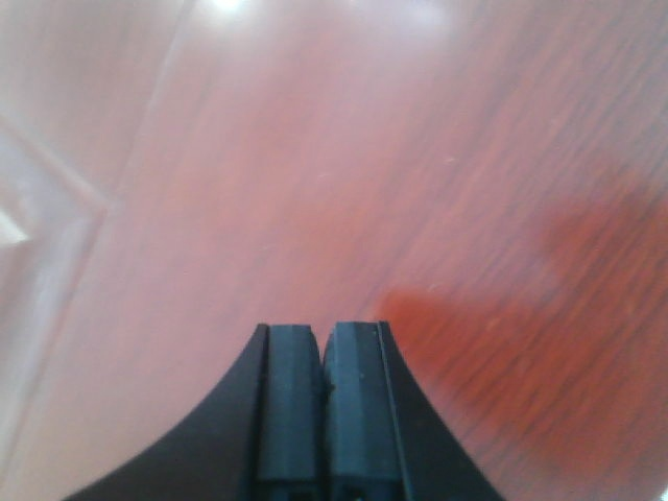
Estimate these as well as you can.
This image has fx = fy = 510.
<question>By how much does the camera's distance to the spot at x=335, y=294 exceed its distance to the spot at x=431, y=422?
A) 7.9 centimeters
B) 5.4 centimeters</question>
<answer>A)</answer>
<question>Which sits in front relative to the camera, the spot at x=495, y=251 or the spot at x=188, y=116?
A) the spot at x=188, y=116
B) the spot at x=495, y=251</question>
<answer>B)</answer>
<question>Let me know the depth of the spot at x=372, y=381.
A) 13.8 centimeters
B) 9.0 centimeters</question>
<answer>B)</answer>
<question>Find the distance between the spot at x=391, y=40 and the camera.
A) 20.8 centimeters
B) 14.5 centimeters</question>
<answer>B)</answer>
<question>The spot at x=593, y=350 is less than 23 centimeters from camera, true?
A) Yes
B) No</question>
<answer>A)</answer>
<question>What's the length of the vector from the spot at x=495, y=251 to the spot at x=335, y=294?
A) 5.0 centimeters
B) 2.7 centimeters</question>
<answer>A)</answer>
